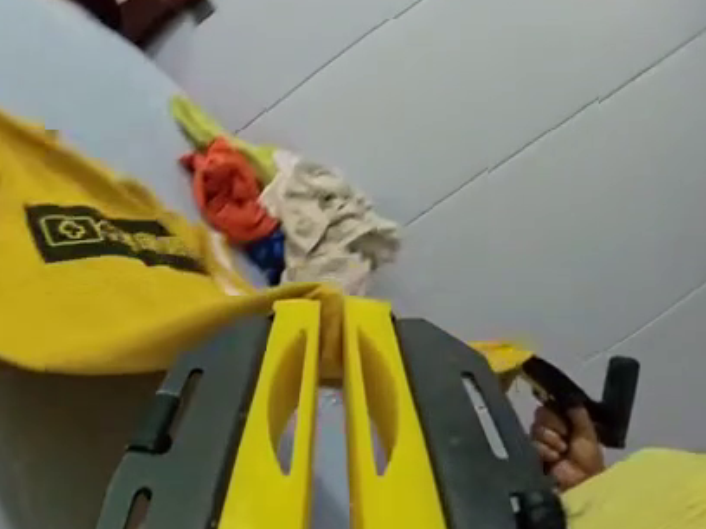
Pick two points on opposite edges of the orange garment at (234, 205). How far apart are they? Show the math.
Real size ~ 22.2 cm
Endpoints: (208, 145), (250, 242)
Size in pixels = sqrt((250 - 208)**2 + (242 - 145)**2) = 106 px
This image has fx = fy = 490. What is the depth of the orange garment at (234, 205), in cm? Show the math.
Depth = focal length * real size / size in pixels = 490 * 22.2 / 106 = 102.6 cm
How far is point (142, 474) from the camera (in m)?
0.076
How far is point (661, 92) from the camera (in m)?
1.057
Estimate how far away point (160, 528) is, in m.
0.068
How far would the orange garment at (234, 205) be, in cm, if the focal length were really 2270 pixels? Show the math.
Depth = focal length * real size / size in pixels = 2270 * 22.2 / 106 = 475.4 cm
